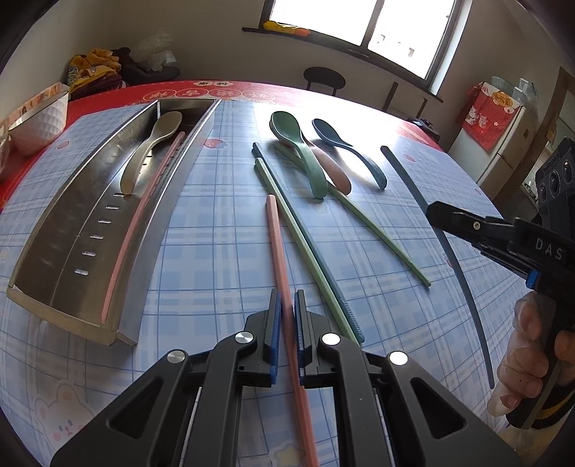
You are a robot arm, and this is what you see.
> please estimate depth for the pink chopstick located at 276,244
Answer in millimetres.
Looks like 153 millimetres.
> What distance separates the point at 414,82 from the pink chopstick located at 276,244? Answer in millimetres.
Approximately 1764 millimetres.
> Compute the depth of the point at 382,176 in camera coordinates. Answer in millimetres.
Depth: 242 millimetres.
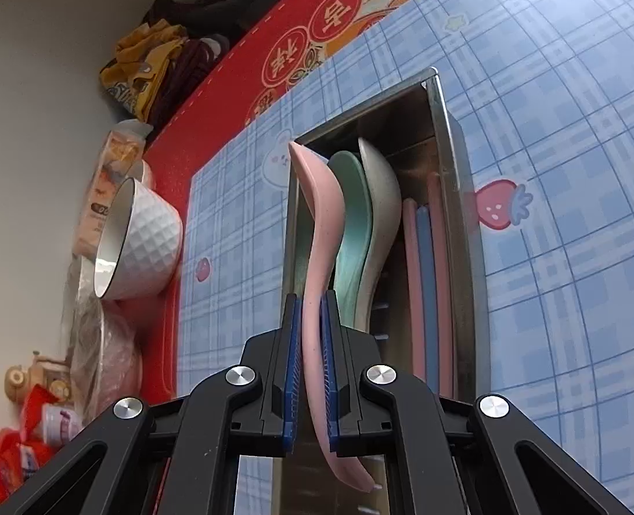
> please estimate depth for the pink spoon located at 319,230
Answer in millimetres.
Looks like 129 millimetres.
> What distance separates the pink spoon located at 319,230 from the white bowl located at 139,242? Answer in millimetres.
Approximately 270 millimetres.
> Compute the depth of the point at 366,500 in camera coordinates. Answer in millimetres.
Depth: 155 millimetres.
